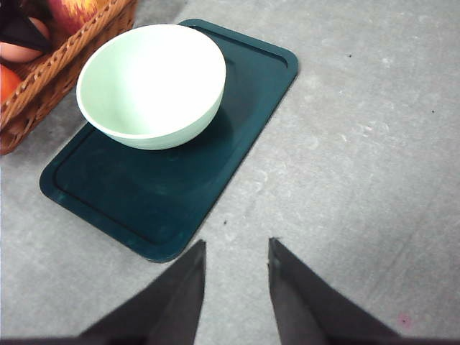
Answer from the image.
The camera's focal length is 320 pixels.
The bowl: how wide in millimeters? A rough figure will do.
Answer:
131
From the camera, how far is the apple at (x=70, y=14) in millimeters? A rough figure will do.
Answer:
349
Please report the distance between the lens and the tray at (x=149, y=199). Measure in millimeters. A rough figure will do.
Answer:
300
